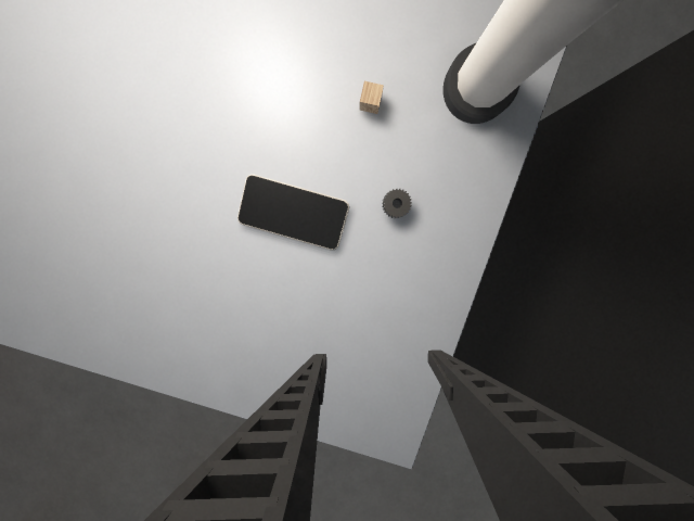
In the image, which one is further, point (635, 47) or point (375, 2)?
point (635, 47)

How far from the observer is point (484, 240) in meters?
0.374

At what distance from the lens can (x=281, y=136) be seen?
1.214ft

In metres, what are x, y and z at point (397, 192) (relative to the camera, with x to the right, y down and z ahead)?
(0.067, -0.090, 0.353)

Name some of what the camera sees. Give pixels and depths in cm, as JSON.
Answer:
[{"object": "gear", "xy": [402, 201], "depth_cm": 35.4}, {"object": "cube", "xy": [371, 97], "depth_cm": 33.5}, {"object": "phone", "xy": [293, 212], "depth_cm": 37.4}]

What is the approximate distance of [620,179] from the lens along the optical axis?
0.466 metres

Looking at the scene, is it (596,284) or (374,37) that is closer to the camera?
(374,37)

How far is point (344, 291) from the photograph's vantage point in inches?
15.47

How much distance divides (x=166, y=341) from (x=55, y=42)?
17.59 inches

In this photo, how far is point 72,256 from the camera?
0.408m

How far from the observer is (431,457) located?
145.4 centimetres

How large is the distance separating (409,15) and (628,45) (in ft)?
5.052

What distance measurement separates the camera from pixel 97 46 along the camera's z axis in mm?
368

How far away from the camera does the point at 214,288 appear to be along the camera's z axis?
402 mm

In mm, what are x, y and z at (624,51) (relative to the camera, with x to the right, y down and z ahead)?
(1211, -912, 1167)

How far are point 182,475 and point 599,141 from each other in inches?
91.15

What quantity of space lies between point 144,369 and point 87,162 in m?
0.323

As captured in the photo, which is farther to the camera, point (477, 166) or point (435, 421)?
point (435, 421)
